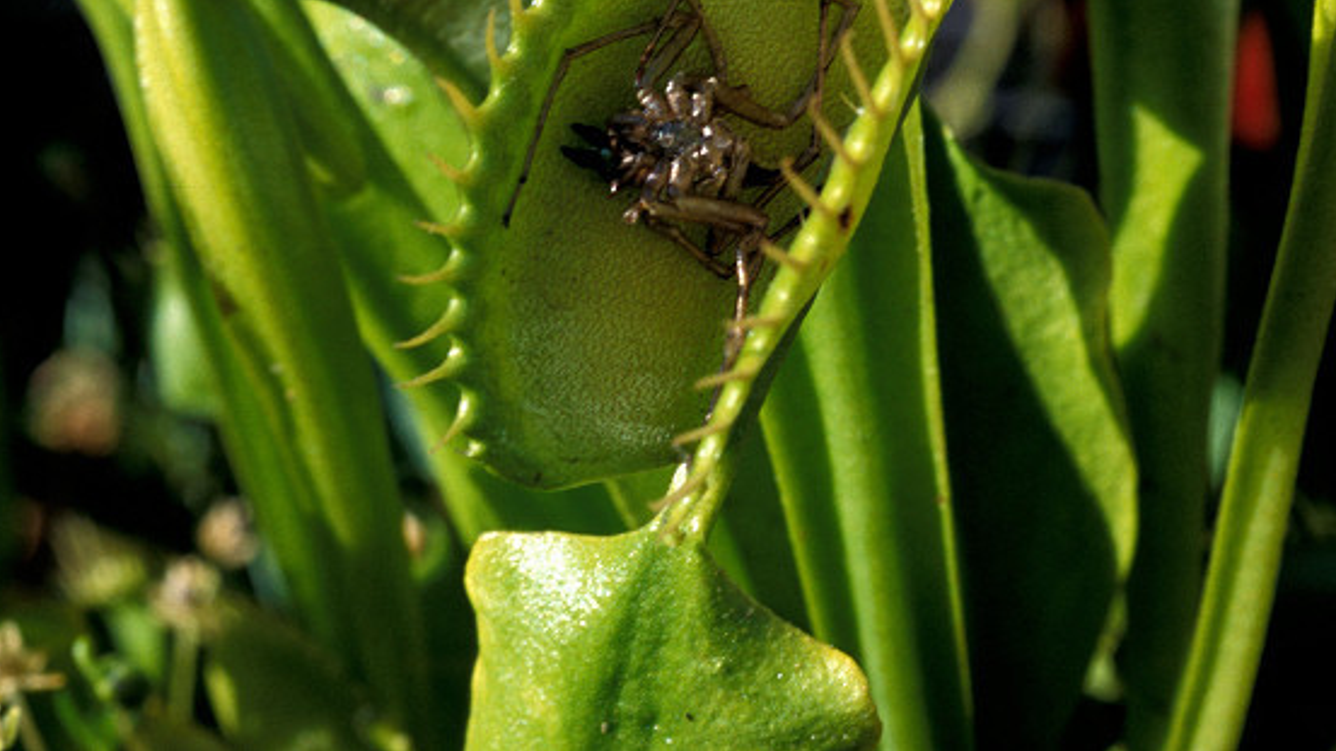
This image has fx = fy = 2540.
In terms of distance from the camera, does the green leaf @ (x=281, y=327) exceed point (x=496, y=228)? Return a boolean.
True

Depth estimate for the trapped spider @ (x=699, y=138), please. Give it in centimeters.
9.5 cm.

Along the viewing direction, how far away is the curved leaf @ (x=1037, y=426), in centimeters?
12.1 cm.

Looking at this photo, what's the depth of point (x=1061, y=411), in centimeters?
12.0 cm.

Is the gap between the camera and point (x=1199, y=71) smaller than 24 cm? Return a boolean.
True

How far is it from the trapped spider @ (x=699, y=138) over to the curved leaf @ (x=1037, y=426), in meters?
0.033 m.

